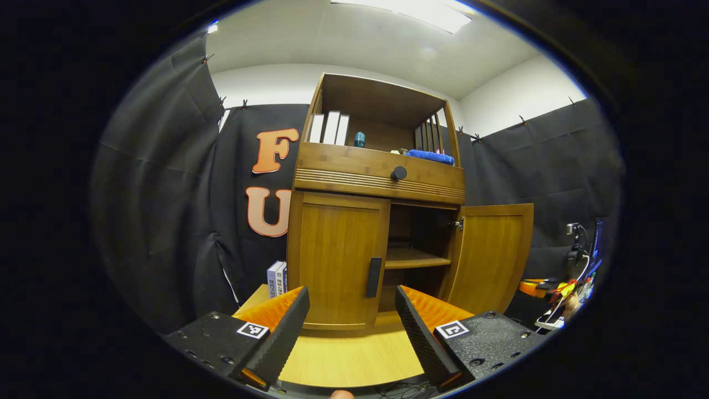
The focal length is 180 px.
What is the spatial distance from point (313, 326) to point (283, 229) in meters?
0.70

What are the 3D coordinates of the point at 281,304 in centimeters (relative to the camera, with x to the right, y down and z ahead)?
(-5.4, 8.8, 10.4)

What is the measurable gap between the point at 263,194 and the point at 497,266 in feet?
3.92

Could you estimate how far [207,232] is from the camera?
77.9cm

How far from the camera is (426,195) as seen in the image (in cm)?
52.6

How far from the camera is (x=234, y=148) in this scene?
3.158ft

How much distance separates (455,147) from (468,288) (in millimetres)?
615

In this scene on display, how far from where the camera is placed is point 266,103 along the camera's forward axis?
3.586ft

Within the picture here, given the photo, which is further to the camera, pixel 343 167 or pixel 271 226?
pixel 271 226

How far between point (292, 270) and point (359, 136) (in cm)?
72.2

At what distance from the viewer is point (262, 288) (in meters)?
0.85

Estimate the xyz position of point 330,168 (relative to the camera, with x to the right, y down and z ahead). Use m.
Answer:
(-0.065, -0.106, 0.488)

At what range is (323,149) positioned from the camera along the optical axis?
495 millimetres

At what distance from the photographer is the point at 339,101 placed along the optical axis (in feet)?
2.63

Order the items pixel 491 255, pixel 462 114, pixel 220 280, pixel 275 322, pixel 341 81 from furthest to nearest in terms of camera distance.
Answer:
pixel 462 114
pixel 220 280
pixel 341 81
pixel 491 255
pixel 275 322

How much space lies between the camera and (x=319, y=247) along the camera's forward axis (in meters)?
0.47

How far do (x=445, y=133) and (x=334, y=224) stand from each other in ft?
4.18

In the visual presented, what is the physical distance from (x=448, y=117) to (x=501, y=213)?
0.58 metres

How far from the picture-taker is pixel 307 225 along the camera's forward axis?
0.47 meters

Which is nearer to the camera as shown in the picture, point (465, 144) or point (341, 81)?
point (341, 81)

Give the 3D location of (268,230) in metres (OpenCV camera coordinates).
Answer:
(-0.528, 0.203, 0.999)

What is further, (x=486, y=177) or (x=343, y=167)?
(x=486, y=177)

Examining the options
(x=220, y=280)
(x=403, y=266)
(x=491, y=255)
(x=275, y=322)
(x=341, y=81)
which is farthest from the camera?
(x=220, y=280)
